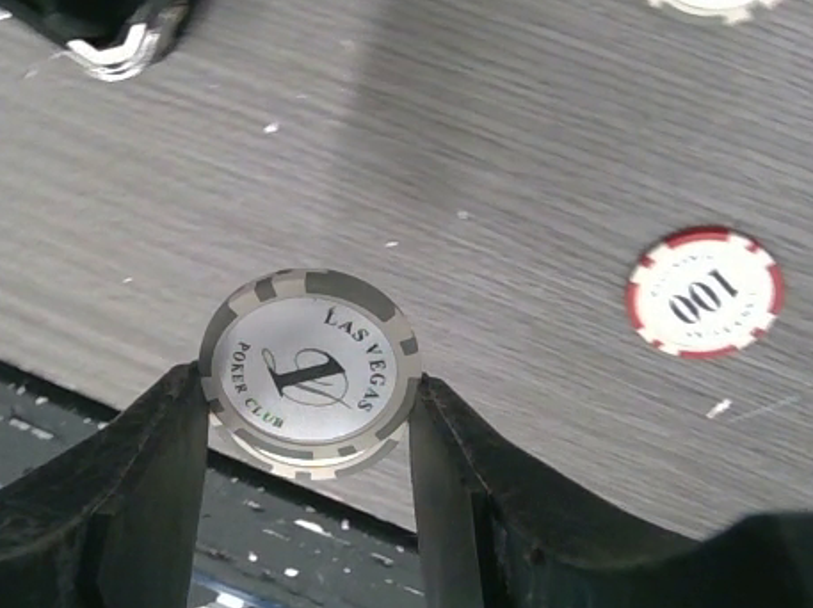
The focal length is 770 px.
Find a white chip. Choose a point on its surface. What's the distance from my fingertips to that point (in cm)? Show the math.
Where the fingertips would meet: at (306, 384), depth ≈ 14.9 cm
White chip: at (708, 285), depth ≈ 21.2 cm
Forward = object depth − fingertip depth = 21.2 − 14.9 = 6.3 cm
Right of the fingertips ≈ 11.0 cm
Down from the fingertips ≈ -2.0 cm
Straight-line distance = √(forward² + right² + down²) = √(6.3² + 11.0² + (-2.0)²) = 12.8 cm
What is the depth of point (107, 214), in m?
0.25
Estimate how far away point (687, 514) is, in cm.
25.4
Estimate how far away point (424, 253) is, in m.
0.23
